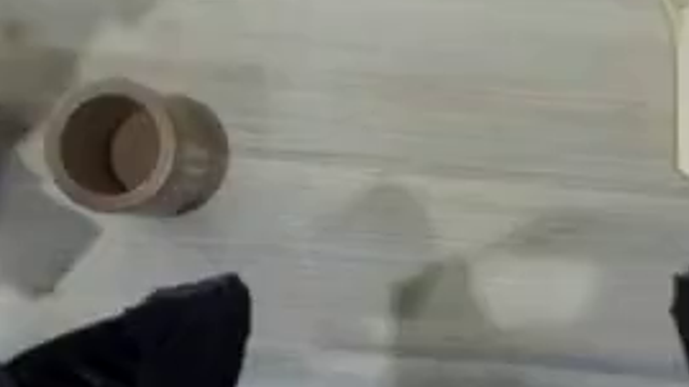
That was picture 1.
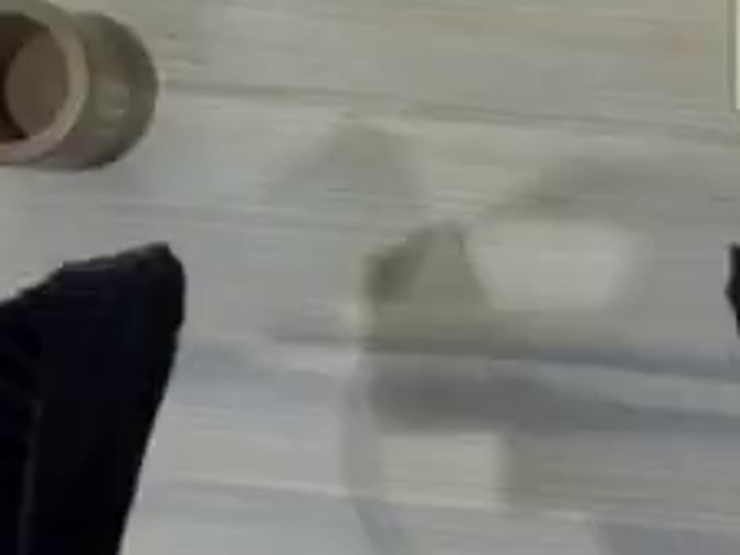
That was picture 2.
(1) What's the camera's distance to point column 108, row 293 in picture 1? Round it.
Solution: 0.48m
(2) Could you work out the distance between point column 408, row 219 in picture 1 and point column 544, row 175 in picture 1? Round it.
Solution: 0.07m
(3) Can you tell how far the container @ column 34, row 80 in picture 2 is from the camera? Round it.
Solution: 0.45m
